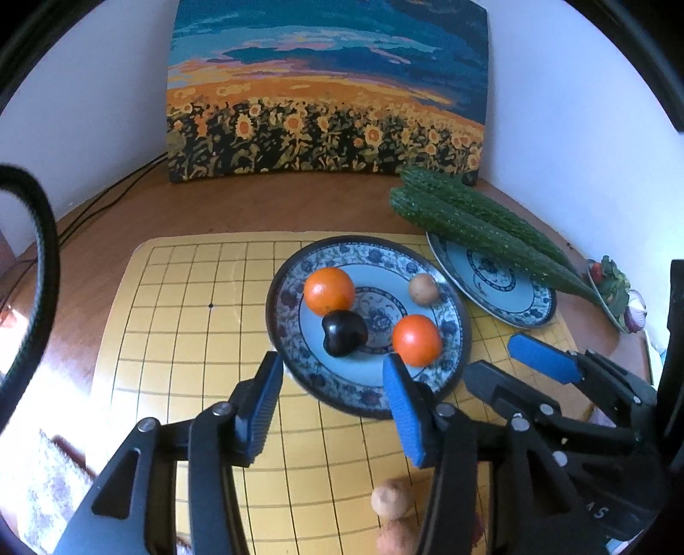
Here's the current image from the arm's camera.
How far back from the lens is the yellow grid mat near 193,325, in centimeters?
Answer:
Its depth is about 16.4 centimeters.
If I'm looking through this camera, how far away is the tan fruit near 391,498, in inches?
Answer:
3.8 inches from the camera.
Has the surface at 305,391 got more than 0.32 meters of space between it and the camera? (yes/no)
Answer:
no
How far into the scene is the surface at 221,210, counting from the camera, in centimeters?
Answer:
Depth: 25.2 centimeters.
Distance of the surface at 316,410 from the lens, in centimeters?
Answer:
Roughly 14.3 centimeters.
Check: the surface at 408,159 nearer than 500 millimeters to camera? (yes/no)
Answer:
yes
